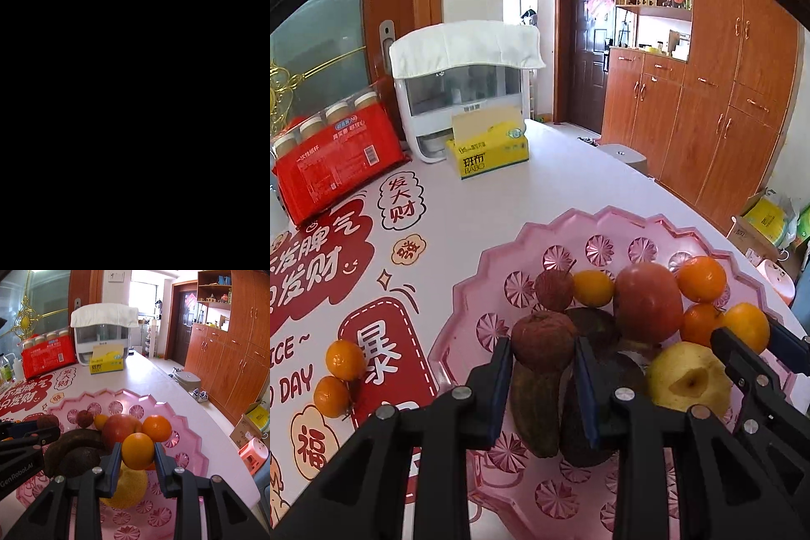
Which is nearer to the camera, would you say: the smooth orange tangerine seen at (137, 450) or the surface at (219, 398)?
the smooth orange tangerine seen at (137, 450)
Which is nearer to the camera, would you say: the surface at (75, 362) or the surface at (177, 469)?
the surface at (177, 469)
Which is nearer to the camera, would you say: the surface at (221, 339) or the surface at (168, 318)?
the surface at (221, 339)
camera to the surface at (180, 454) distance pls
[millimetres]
167 mm
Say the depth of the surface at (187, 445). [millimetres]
168 mm
